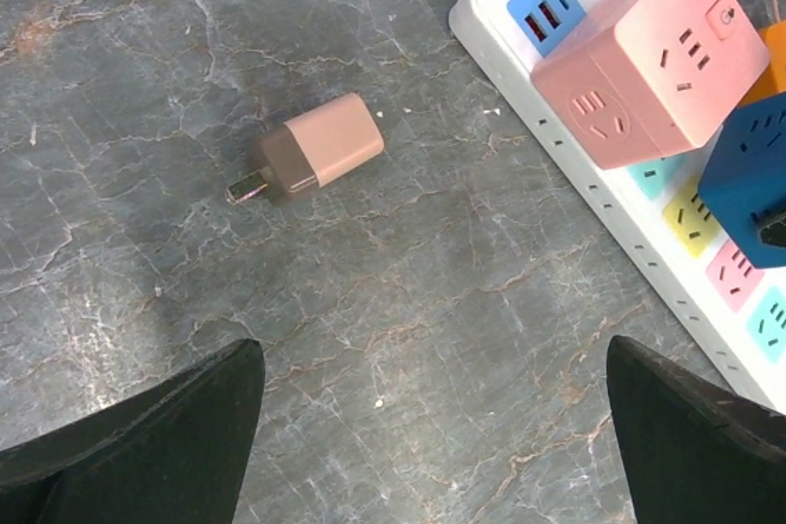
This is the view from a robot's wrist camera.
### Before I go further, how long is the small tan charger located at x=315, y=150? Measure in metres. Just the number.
0.061

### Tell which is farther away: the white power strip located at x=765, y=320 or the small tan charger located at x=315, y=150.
white power strip

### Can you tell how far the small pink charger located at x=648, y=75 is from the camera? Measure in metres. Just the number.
0.220

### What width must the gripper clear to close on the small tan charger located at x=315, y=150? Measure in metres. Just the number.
0.026

